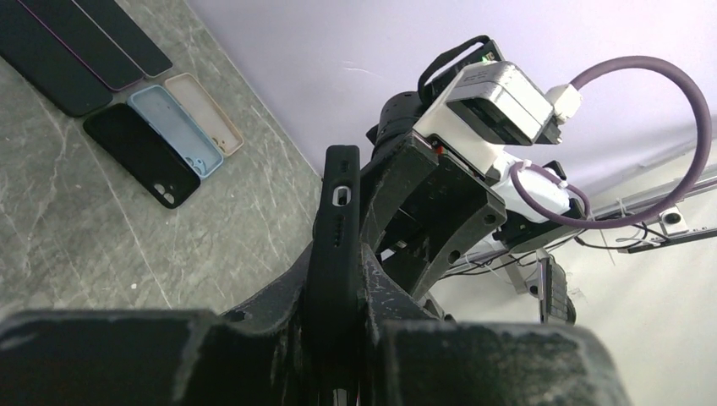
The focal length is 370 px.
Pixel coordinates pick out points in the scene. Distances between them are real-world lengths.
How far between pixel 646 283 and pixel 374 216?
122.4cm

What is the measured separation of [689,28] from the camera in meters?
0.65

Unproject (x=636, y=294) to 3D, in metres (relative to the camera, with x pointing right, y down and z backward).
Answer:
(0.846, 0.272, -1.096)

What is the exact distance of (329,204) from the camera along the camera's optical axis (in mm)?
108

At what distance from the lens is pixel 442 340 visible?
0.111 ft

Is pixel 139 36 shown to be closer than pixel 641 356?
Yes

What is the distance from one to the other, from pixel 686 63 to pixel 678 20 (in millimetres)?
82

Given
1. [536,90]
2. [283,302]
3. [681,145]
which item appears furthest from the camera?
[681,145]

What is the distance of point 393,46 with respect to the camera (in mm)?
733

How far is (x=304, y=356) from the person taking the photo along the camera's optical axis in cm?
8.6

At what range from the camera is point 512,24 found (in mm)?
686

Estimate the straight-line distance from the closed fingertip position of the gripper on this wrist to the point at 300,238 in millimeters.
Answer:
579

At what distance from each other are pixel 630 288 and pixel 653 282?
0.06 m

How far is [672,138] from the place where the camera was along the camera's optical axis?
76.5cm

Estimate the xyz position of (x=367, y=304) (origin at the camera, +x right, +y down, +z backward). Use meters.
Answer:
(0.002, 0.023, -0.084)

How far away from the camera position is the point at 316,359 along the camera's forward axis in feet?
0.28

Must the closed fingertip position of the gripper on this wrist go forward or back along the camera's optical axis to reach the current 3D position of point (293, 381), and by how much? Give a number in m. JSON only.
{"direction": "back", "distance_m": 0.077}

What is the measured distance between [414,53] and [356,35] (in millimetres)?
124

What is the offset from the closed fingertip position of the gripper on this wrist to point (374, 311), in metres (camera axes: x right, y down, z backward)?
(0.010, 0.006, 0.070)

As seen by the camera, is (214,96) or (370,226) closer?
(370,226)

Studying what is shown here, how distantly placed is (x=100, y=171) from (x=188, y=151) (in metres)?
0.14

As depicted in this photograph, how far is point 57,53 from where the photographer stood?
17.76 inches

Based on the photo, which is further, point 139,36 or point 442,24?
point 442,24

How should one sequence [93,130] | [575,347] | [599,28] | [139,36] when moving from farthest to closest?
[599,28], [139,36], [93,130], [575,347]

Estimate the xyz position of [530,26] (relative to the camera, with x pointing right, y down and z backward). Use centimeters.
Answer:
(32.7, -33.8, -68.4)

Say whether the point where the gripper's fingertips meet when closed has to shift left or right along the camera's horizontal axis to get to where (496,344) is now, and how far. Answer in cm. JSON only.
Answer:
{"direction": "right", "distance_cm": 1.9}

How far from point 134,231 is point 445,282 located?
912mm
